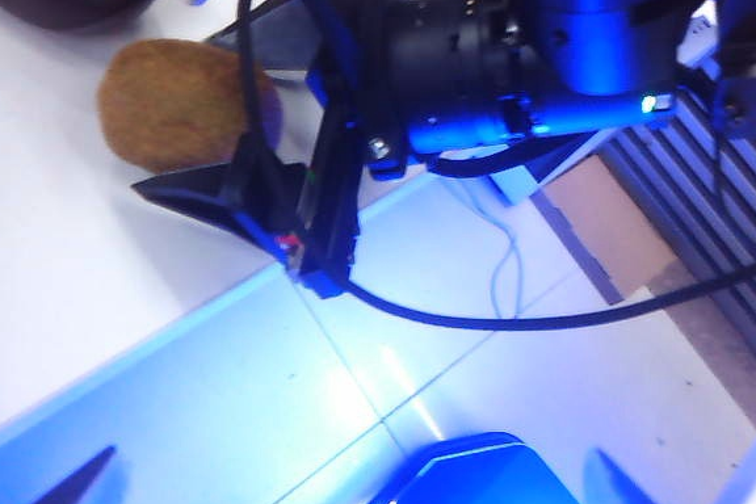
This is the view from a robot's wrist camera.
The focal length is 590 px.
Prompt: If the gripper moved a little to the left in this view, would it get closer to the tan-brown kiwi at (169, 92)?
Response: Yes

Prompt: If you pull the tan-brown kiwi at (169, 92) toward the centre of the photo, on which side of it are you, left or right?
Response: Right

